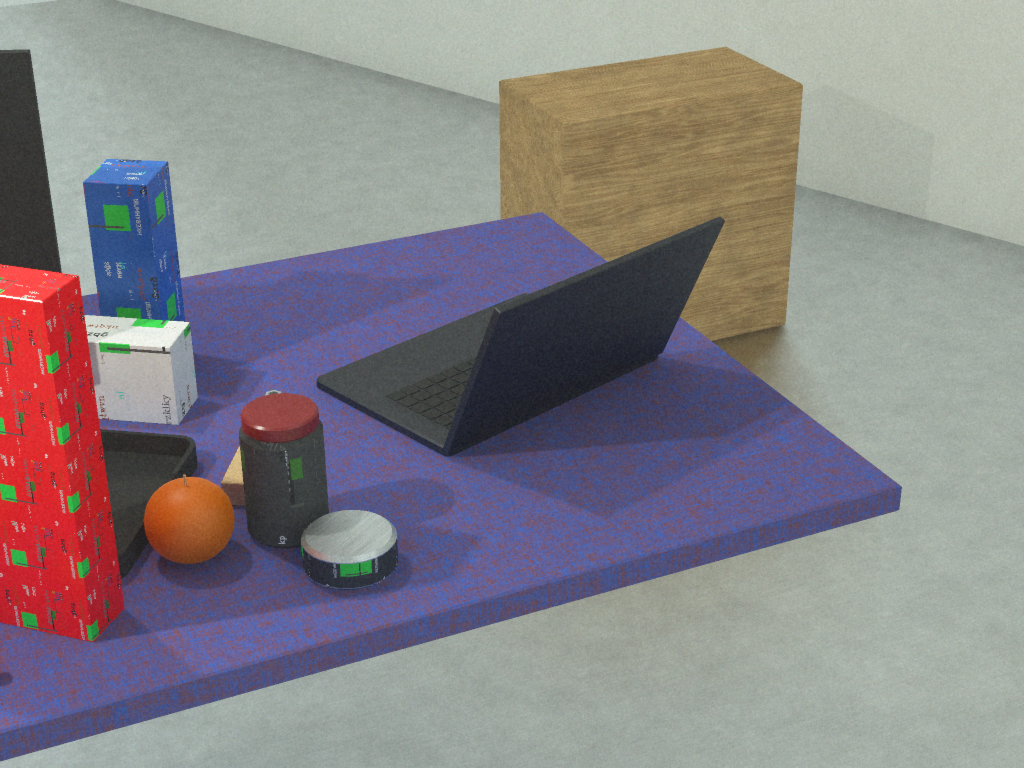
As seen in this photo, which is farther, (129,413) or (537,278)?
(537,278)

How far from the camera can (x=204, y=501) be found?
149.2 centimetres

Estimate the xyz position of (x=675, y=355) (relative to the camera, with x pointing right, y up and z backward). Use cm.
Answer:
(18.2, 3.2, -188.8)

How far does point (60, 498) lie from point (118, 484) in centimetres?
28.5

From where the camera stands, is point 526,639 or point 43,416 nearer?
point 43,416

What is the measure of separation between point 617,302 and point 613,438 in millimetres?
138

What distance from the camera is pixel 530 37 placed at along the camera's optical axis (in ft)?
15.210

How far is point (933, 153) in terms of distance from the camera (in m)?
3.935

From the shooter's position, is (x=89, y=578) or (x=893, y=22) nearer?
(x=89, y=578)

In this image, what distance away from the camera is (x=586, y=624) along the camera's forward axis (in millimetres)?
2577

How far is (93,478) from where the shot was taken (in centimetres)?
138.3

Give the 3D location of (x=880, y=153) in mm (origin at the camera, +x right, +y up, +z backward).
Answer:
(876, 548, -4030)

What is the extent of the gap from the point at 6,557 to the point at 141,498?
0.736 feet

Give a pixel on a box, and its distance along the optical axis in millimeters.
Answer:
[134,240], 1768 millimeters

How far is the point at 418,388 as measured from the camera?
179.7cm

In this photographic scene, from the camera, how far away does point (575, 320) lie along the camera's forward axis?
1669mm

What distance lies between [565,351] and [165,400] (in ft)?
1.360

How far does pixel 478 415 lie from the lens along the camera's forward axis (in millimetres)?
1670

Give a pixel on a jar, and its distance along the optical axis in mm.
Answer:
(282, 468), 1500 mm
